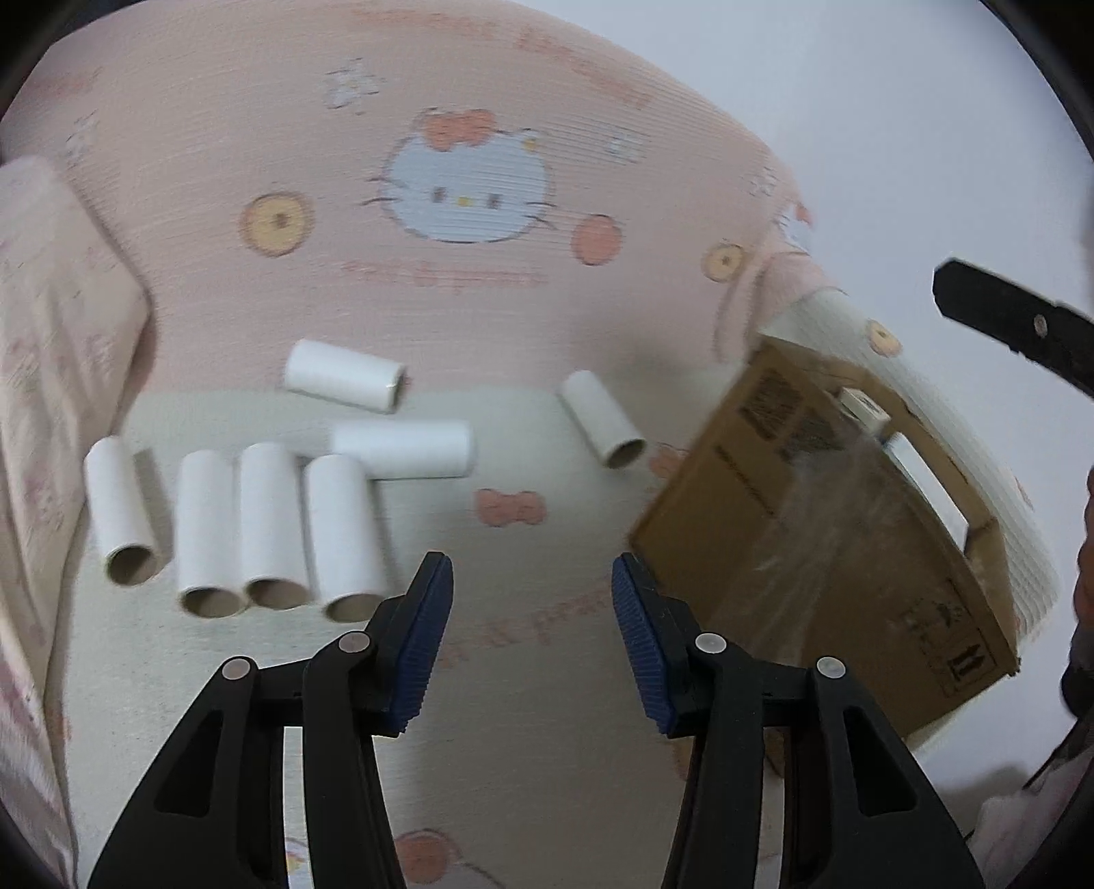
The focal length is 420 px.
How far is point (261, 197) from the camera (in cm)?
26.3
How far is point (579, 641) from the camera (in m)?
0.26
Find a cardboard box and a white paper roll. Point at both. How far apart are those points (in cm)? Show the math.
Cardboard box: at (792, 535), depth ≈ 20.5 cm
White paper roll: at (609, 430), depth ≈ 38.8 cm
Gap in the image plane ≈ 10.4 cm
Depth gap = 38.8 - 20.5 = 18.3 cm
Total distance = √(gap in the image plane² + depth gap²) = √(10.4² + 18.3²) = 21.0 cm
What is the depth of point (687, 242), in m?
0.51
